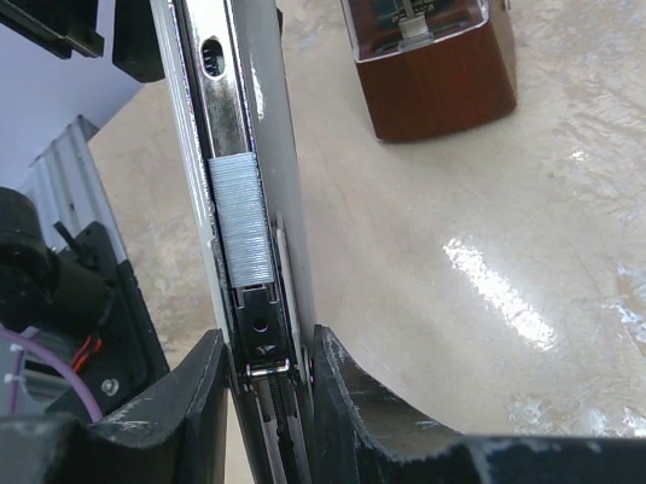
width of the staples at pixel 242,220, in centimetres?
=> Close to 1.3cm.
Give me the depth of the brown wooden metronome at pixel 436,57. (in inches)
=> Around 10.8in.
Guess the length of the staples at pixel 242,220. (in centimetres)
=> About 3.6cm.
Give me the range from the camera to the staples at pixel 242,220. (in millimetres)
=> Its depth is about 128mm.
